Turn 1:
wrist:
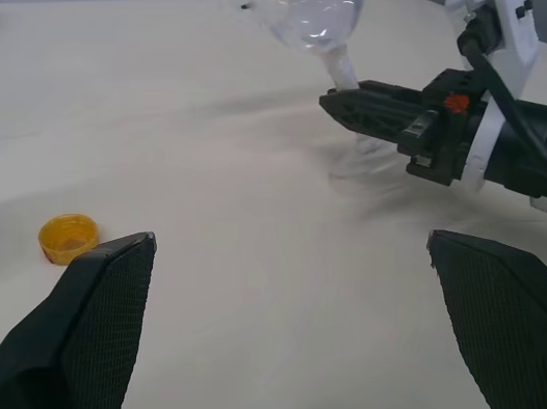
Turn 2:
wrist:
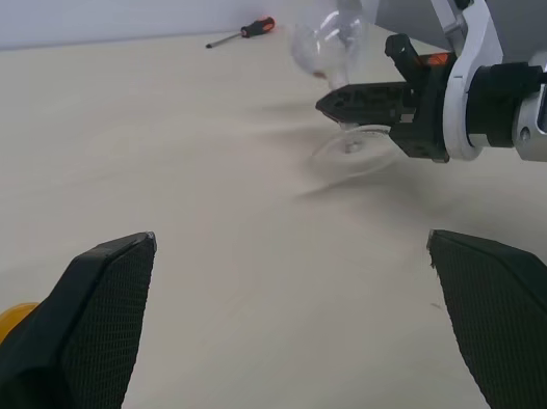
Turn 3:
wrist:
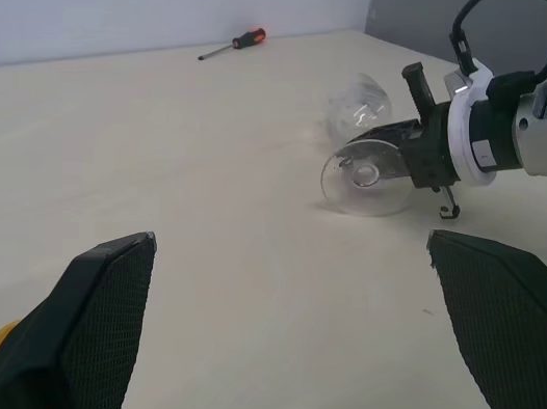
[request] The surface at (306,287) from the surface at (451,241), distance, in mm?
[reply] ~190mm
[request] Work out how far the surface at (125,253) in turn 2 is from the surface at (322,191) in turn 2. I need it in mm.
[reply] 280mm or so.
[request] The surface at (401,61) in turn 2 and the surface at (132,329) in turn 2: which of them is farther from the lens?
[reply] The surface at (401,61) in turn 2 is the more distant one.
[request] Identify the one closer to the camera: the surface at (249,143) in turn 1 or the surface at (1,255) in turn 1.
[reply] The surface at (1,255) in turn 1, it seems.
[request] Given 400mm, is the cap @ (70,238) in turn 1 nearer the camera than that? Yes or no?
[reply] yes
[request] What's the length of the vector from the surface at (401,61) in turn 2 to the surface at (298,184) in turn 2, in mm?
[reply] Just about 128mm.
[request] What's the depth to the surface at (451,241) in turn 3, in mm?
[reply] Approximately 93mm.
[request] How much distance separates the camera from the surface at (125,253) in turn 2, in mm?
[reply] Roughly 81mm from the viewpoint.
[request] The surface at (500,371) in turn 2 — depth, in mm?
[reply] It's 75mm away.
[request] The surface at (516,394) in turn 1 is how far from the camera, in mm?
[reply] I'd estimate 71mm.
